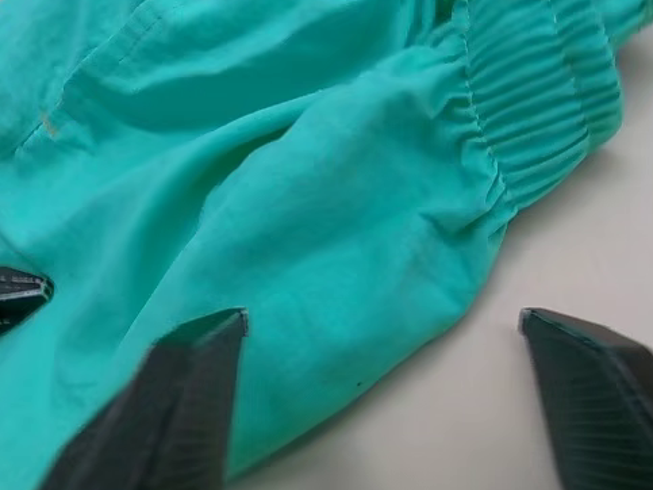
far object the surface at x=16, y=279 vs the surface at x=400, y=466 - The surface at x=16, y=279
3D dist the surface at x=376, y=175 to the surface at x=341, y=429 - 0.056 m
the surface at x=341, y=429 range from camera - 0.116 m
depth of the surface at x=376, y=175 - 0.112 m
